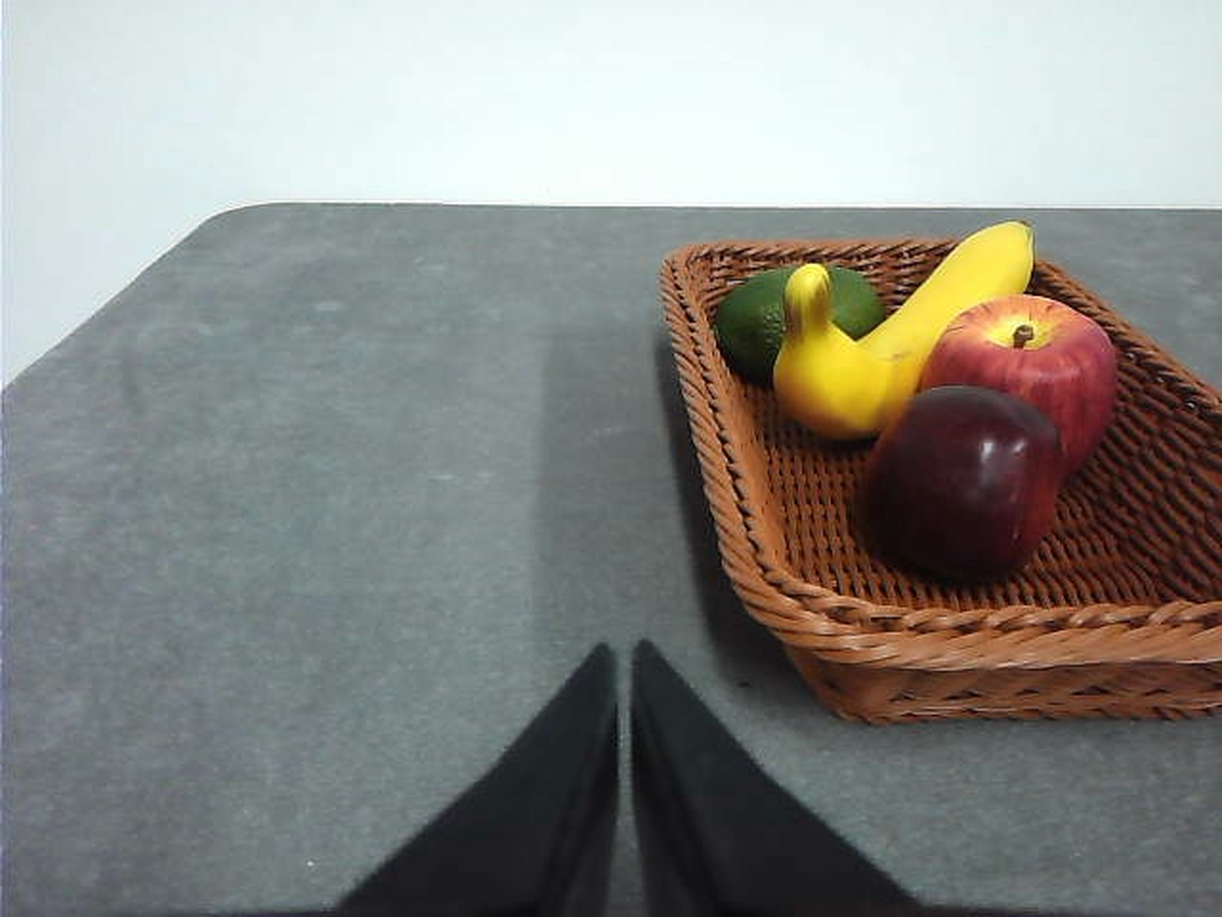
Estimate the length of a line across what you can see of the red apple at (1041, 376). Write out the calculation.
Actual size ≈ 6.6 cm
Edges: (955, 321), (1109, 420)
Size in the image = √((1109 - 955)² + (420 - 321)²) = 183 px
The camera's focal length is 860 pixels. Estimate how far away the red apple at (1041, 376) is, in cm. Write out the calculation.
Depth = focal length · actual size / size in the image = 860 · 6.6 / 183 = 31.0 cm
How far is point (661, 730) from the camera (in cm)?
9.5
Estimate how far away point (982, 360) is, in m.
0.321
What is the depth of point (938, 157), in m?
0.700
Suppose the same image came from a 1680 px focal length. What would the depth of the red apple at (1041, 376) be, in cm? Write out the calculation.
Depth = focal length · actual size / size in the image = 1680 · 6.6 / 183 = 60.6 cm
